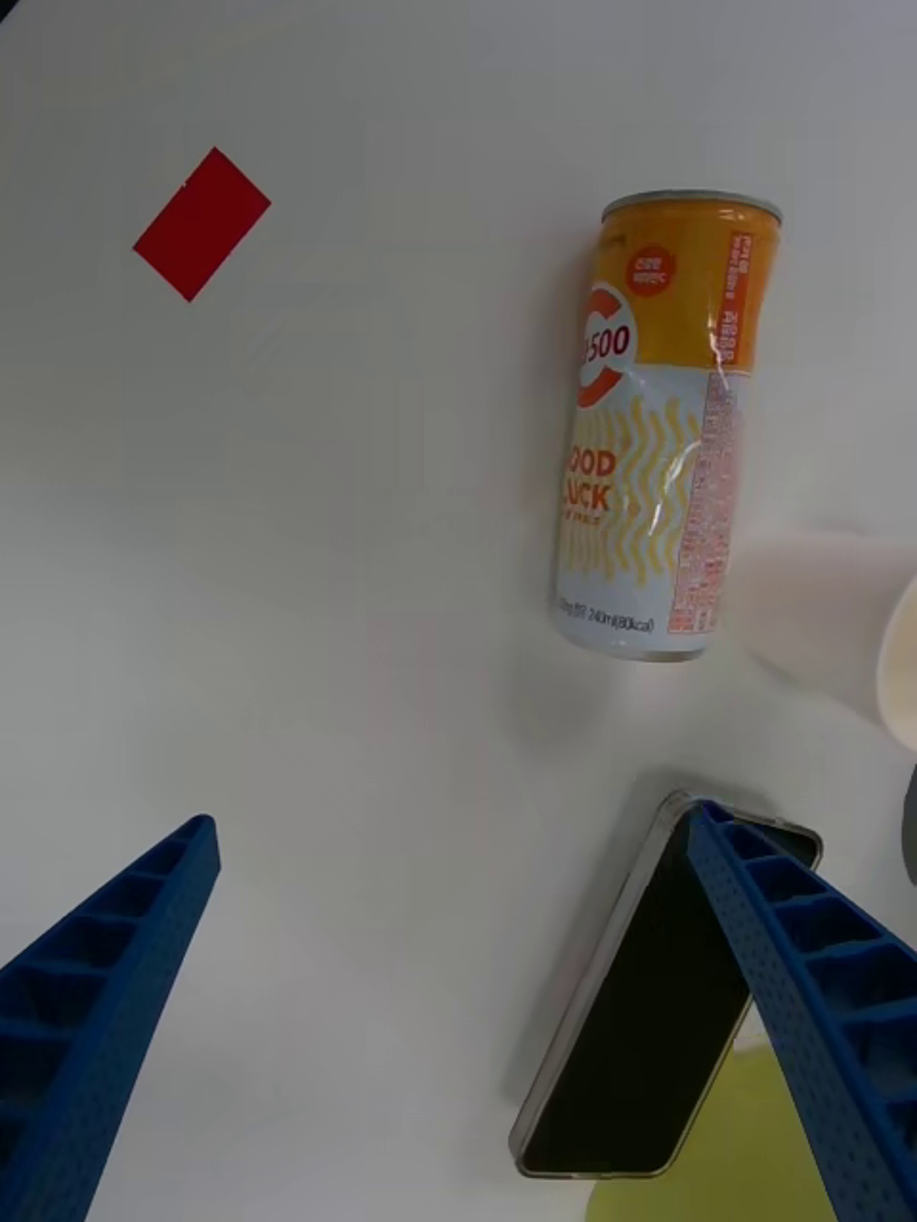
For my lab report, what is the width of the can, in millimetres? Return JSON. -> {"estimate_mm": 50}
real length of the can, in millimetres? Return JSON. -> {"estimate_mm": 131}
